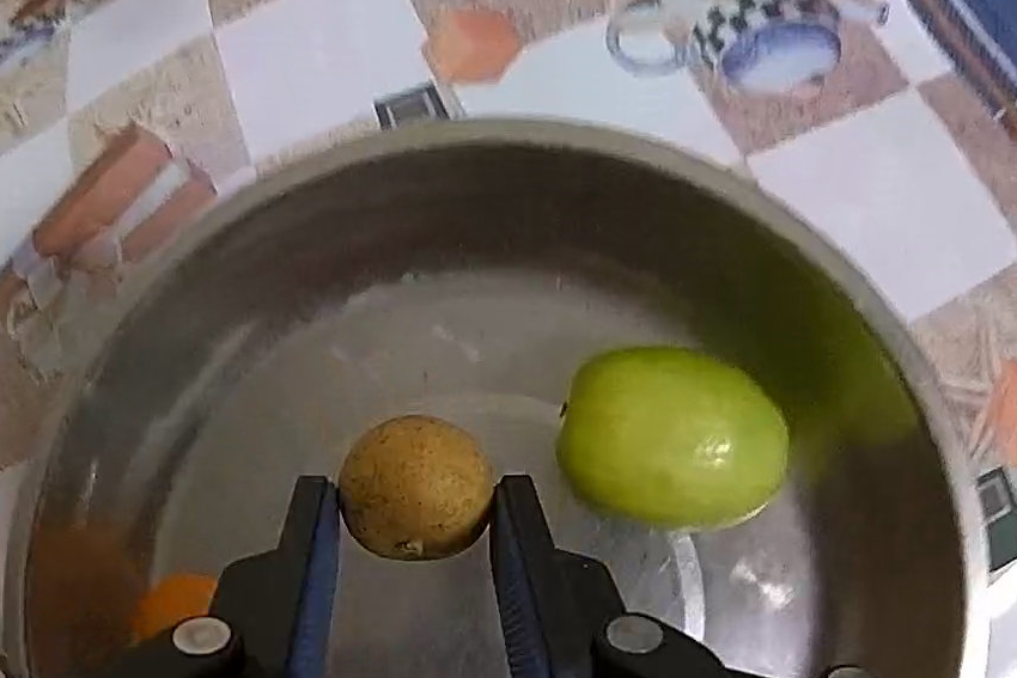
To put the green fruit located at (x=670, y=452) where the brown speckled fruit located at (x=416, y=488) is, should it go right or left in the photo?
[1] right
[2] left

[2]

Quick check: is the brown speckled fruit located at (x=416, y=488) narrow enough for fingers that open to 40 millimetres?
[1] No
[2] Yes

[2]

